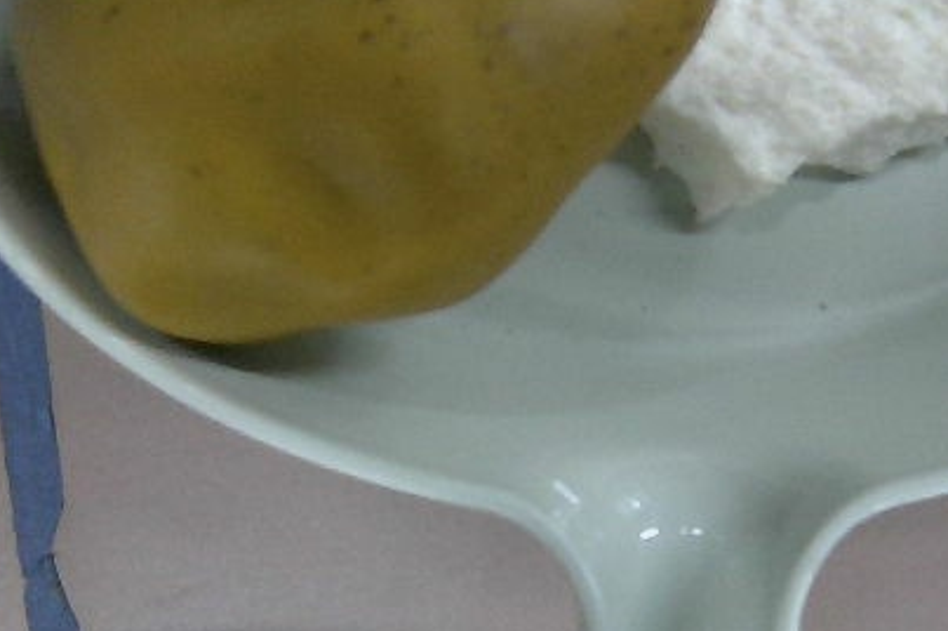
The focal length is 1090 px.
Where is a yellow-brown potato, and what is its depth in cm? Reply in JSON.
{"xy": [316, 104], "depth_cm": 12.0}
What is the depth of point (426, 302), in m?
0.136
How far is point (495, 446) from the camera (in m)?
0.154
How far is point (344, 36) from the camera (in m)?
0.118
